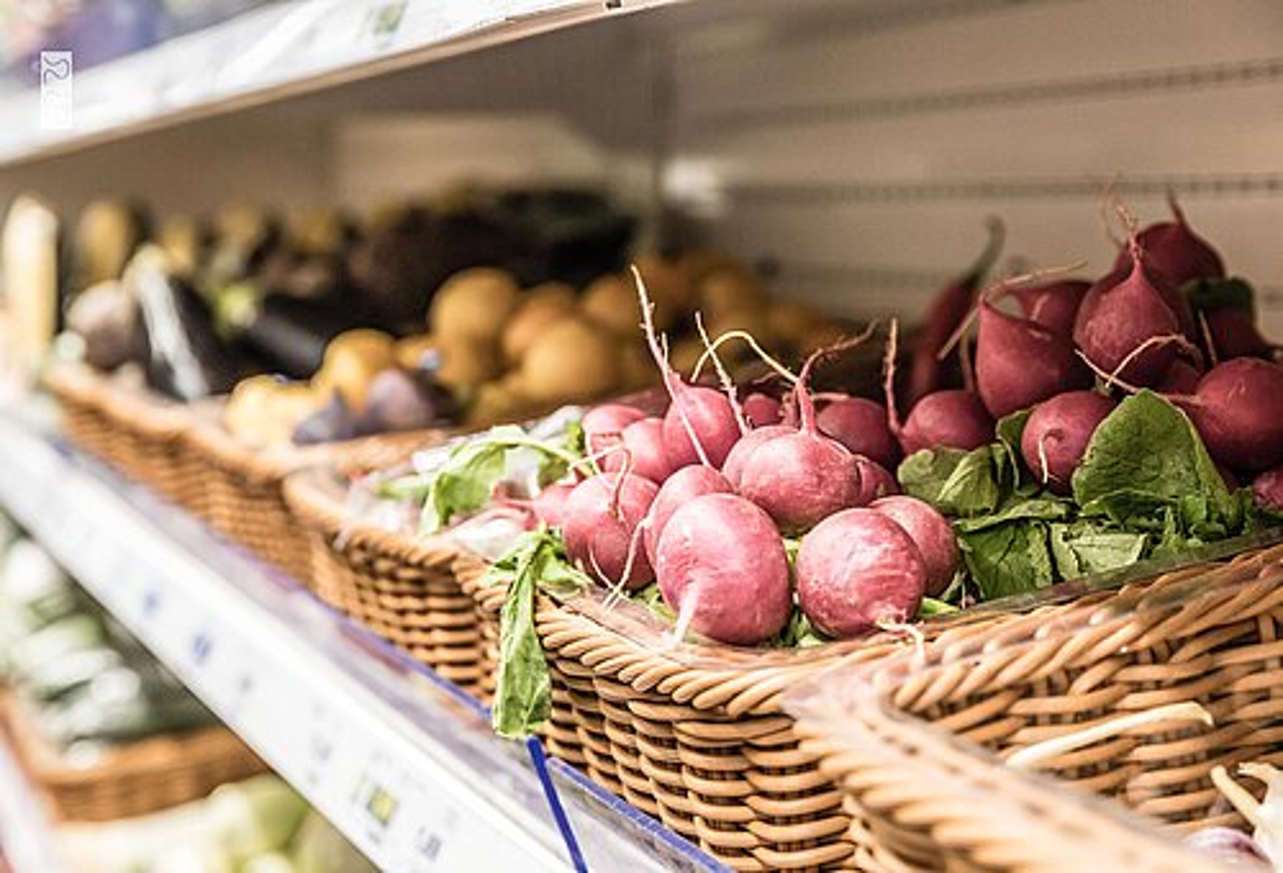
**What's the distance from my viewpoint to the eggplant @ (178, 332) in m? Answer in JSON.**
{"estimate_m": 2.23}

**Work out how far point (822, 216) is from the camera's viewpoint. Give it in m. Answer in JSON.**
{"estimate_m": 2.23}

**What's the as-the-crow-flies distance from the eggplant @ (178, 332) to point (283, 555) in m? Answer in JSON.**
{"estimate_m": 0.47}

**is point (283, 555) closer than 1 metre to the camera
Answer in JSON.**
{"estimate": false}

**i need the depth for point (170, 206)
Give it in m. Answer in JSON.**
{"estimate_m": 3.05}

